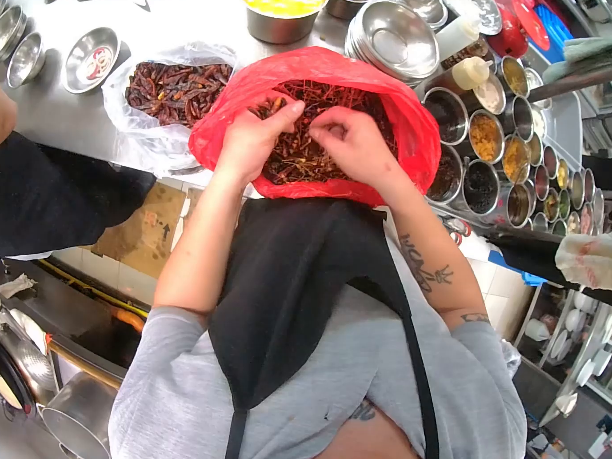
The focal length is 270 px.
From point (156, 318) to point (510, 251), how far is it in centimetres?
78.4

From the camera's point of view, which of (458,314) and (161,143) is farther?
(161,143)

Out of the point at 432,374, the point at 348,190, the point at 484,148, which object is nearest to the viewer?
the point at 432,374

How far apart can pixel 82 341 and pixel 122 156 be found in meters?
0.664

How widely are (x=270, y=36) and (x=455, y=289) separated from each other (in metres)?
0.565

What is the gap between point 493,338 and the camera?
26.7cm

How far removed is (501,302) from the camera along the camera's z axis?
5.680 ft

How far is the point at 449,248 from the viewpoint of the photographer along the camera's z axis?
0.331 m

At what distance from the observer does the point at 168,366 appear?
20.5 centimetres

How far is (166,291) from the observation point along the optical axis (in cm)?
32.7

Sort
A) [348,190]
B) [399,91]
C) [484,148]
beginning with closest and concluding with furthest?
1. [399,91]
2. [348,190]
3. [484,148]

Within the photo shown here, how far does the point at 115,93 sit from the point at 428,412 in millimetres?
620

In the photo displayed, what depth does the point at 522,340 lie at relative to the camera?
1.448 meters

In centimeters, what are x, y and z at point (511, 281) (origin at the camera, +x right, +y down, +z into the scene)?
(149.4, 39.4, 154.7)

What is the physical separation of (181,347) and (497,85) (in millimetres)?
785

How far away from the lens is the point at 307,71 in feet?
1.030

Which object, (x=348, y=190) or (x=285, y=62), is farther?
(x=348, y=190)

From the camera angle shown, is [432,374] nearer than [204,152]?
Yes

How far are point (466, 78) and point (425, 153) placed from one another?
20.9 cm

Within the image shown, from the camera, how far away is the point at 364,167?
12.93 inches

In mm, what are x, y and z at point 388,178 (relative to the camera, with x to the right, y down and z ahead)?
(104, -62, 327)

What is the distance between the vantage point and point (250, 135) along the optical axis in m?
0.304

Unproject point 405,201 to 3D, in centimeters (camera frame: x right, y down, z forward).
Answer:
(12.8, -3.4, 33.2)
